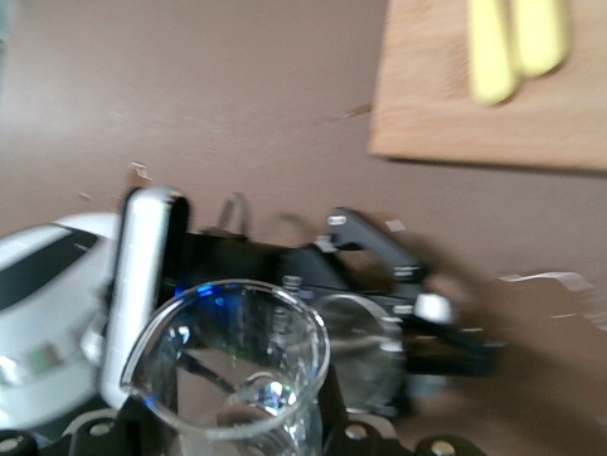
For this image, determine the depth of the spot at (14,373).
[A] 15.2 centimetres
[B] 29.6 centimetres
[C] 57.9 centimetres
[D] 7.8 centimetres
B
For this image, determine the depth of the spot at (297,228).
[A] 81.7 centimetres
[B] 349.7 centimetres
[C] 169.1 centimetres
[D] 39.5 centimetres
D
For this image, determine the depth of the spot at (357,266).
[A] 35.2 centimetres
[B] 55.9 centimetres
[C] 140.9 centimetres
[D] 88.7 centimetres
A
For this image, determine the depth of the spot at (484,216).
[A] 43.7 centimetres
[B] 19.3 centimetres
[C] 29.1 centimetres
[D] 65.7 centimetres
C
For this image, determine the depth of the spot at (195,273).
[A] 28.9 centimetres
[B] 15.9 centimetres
A
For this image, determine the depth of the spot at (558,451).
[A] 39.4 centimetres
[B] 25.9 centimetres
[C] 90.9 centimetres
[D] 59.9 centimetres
B
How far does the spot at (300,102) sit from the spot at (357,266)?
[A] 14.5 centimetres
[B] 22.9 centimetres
A
